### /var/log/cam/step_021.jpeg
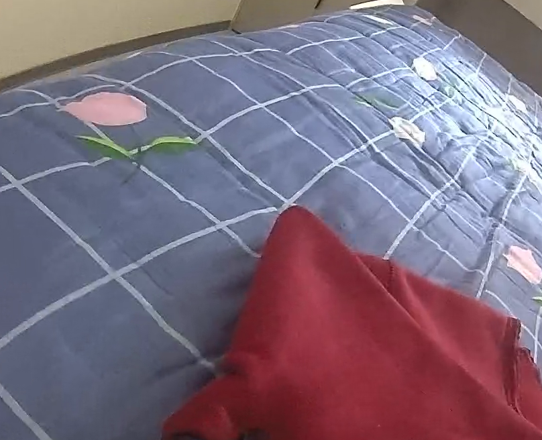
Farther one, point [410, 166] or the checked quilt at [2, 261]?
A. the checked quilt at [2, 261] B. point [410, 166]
B
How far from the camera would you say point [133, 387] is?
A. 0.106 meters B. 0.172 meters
B
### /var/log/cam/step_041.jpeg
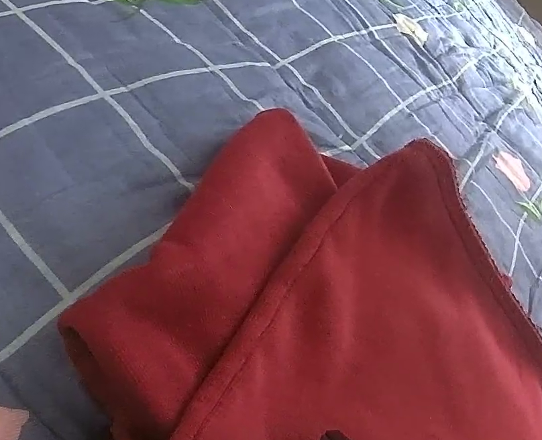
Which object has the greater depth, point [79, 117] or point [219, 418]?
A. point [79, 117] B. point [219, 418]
A
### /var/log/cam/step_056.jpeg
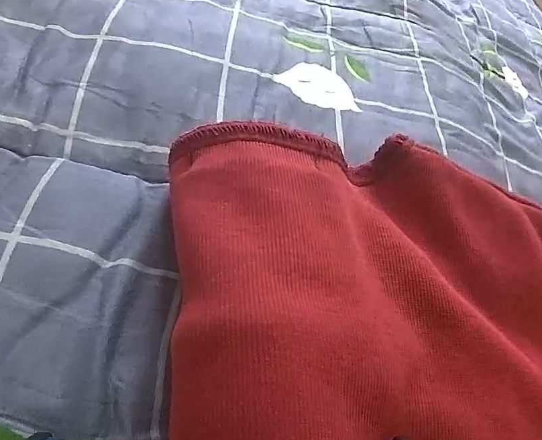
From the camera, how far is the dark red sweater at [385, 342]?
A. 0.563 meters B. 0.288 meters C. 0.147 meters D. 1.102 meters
C
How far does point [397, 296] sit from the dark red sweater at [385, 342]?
0.023 meters
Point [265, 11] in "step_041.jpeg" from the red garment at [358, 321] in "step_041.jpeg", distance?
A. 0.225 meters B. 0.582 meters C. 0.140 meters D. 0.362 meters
A
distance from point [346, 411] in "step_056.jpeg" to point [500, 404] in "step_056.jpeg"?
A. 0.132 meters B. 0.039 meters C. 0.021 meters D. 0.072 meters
D
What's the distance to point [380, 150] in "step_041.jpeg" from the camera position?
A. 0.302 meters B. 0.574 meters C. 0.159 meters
A
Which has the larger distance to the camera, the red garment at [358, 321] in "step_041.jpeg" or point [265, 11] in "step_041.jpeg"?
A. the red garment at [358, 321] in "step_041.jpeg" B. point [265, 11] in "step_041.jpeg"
B
